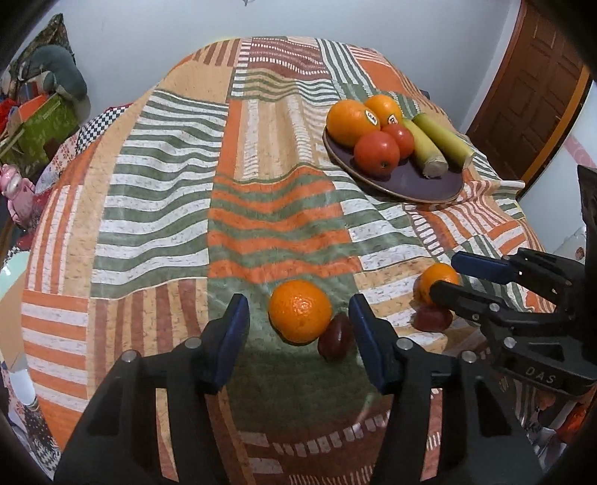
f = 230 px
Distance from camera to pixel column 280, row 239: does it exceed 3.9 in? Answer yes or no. Yes
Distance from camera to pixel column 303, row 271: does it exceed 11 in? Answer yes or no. No
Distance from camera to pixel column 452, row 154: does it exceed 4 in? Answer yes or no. Yes
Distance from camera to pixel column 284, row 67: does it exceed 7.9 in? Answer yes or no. Yes
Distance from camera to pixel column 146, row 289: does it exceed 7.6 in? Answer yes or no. No
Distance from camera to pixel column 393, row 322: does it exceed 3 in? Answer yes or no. Yes
